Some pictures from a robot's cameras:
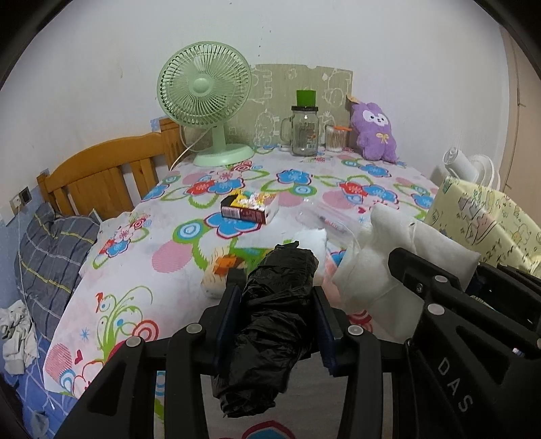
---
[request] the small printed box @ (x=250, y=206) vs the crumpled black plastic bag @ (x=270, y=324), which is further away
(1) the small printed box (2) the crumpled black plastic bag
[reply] 1
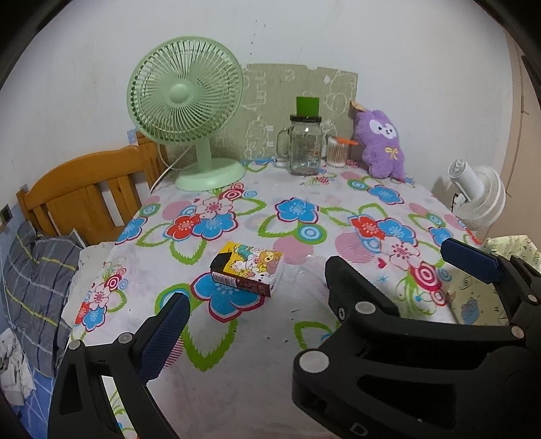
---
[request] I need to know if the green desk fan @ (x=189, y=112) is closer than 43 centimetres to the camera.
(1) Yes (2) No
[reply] 1
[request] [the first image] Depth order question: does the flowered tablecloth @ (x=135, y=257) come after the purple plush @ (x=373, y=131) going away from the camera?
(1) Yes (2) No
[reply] 2
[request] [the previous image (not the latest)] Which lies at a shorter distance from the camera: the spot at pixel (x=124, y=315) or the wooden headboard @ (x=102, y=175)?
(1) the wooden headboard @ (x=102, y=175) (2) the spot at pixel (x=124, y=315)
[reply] 2
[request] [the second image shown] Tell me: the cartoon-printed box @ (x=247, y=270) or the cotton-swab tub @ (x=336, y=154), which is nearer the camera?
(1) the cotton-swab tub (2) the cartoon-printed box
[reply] 2
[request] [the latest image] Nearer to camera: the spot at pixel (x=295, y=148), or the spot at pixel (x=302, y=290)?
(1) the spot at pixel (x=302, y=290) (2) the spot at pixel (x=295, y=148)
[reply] 1
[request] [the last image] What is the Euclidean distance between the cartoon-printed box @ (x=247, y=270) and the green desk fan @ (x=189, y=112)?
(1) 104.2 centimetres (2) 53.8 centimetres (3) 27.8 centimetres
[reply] 3
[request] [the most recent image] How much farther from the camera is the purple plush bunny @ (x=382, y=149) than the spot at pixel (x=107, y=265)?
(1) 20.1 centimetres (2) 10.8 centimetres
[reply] 1
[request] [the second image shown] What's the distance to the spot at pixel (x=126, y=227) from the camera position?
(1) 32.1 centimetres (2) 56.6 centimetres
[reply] 1
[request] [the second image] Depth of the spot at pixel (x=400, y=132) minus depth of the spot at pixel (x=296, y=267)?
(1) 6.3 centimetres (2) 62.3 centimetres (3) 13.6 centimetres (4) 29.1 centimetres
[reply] 4
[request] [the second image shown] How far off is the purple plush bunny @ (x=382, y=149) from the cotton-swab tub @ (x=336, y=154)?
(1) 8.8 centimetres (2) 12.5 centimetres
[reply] 2
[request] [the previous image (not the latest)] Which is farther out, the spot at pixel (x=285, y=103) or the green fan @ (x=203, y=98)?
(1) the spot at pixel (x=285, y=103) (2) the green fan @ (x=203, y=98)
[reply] 1
